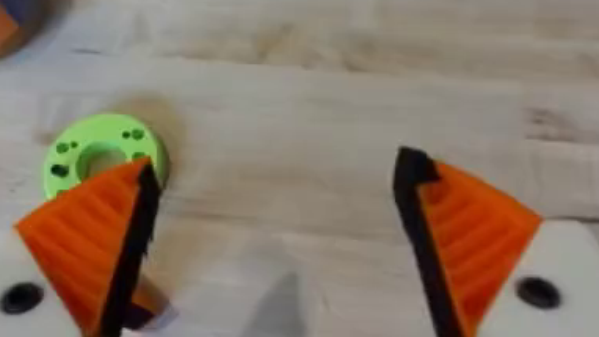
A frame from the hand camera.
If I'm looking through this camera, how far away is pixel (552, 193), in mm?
Somewhere near 426 mm.
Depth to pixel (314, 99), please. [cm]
Estimated at 45.9 cm.
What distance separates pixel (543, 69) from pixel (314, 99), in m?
Somewhere around 0.182 m.
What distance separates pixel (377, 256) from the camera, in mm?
I'd say 413 mm.
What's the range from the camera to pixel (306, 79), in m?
I'd estimate 0.466 m.
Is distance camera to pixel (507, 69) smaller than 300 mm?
Nope
